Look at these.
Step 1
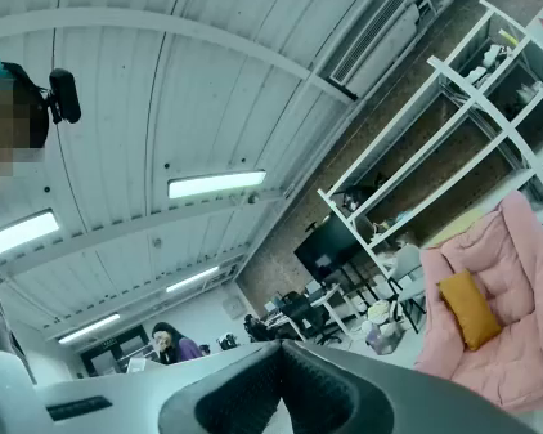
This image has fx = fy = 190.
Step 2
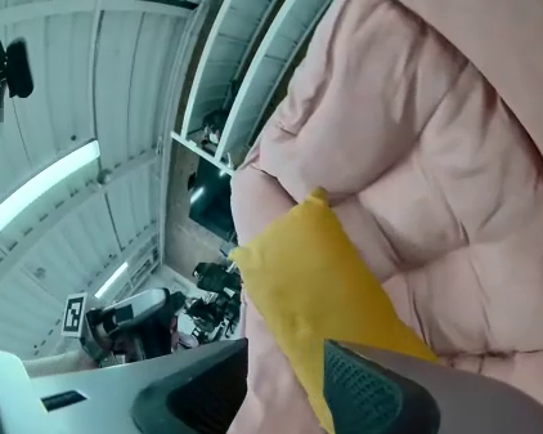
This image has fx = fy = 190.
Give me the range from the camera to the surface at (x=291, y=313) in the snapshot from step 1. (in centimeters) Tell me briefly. Roughly 280 centimeters from the viewpoint.
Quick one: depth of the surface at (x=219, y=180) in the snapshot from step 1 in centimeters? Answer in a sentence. The surface at (x=219, y=180) in the snapshot from step 1 sits about 203 centimeters away.
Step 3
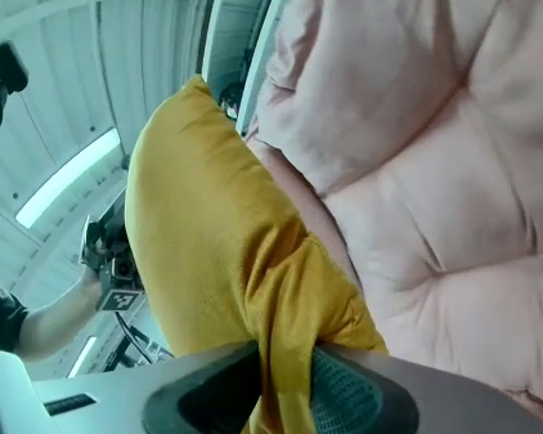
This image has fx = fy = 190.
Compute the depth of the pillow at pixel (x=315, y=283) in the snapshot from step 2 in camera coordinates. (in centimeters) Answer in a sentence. It's 22 centimeters away.
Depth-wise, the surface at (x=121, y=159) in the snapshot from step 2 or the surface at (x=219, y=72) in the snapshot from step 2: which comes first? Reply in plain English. The surface at (x=219, y=72) in the snapshot from step 2, I think.
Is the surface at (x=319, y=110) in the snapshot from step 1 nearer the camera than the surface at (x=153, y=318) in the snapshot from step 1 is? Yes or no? yes
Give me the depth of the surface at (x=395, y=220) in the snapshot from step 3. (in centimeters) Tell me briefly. Depth: 19 centimeters.
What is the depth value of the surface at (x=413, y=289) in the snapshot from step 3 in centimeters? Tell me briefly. Estimated at 18 centimeters.
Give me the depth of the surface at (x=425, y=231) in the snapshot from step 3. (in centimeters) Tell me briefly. Approximately 16 centimeters.
